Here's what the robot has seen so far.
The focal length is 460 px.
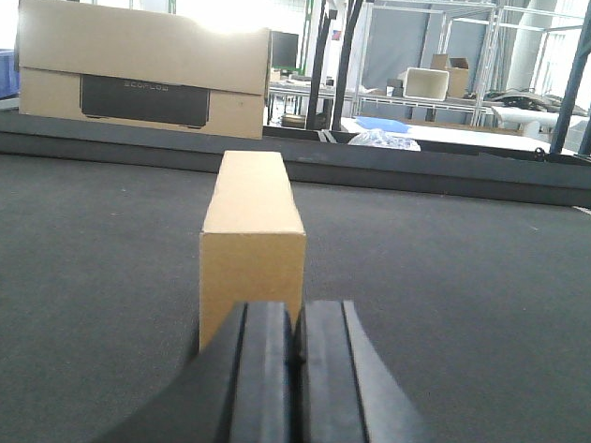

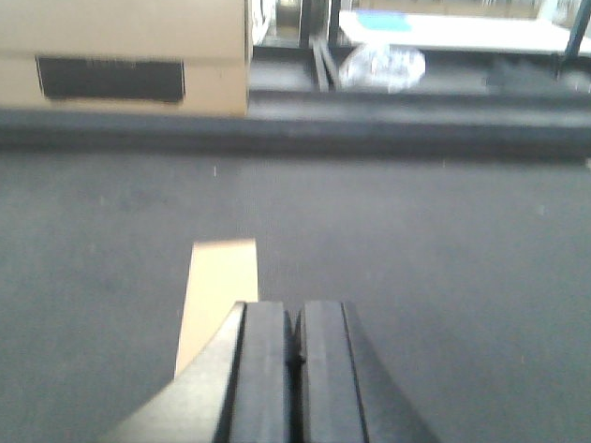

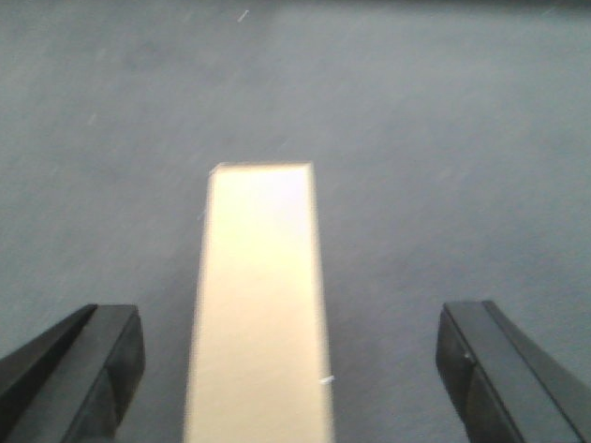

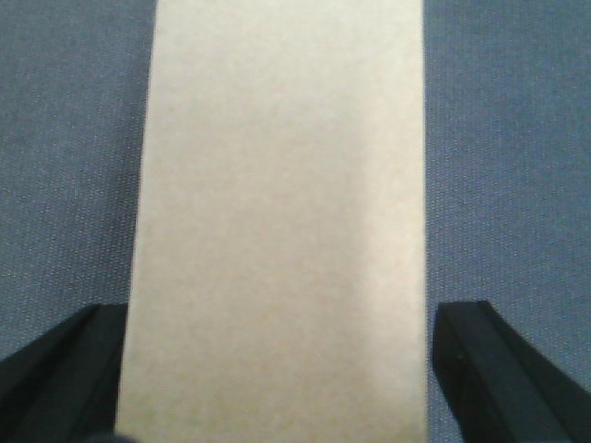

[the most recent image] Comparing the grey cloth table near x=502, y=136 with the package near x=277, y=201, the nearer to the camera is the package.
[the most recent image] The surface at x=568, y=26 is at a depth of 26.9 cm.
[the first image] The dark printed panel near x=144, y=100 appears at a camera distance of 91.7 cm.
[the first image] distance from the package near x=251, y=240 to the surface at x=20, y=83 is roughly 88.9 cm
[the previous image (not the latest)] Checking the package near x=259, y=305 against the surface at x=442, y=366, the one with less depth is the surface at x=442, y=366.
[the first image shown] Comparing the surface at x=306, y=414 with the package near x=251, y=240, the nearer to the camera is the surface at x=306, y=414.
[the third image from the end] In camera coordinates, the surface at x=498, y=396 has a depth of 47.7 cm.
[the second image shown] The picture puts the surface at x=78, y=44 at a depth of 77.3 cm.
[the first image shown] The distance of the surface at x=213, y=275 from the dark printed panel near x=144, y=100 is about 77.9 cm.
